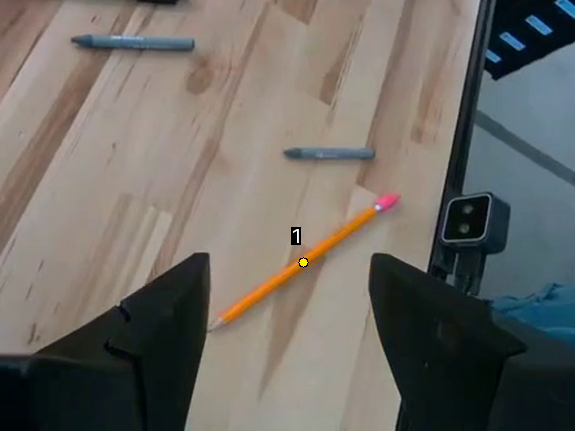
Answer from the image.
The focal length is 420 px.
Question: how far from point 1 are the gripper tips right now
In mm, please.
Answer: Roughly 219 millimeters

